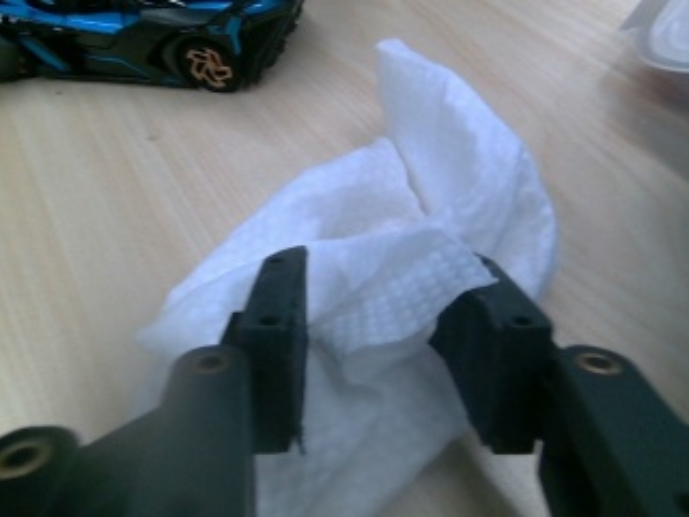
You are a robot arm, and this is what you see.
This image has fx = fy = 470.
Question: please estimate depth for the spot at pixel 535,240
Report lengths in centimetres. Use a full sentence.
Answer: The range from the camera to the spot at pixel 535,240 is 10.4 cm.

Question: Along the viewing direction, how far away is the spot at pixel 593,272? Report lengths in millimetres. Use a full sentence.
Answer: From the viewpoint of this photo, the spot at pixel 593,272 is 124 mm away.

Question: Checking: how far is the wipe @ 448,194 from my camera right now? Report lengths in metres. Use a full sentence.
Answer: From the lens, the wipe @ 448,194 is about 0.113 m away.

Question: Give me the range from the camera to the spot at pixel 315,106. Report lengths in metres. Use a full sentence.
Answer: The range from the camera to the spot at pixel 315,106 is 0.167 m.

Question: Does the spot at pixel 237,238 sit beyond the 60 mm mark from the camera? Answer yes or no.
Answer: Yes

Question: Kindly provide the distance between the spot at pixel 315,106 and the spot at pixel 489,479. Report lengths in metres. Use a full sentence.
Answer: Between the spot at pixel 315,106 and the spot at pixel 489,479, the distance is 0.128 m.

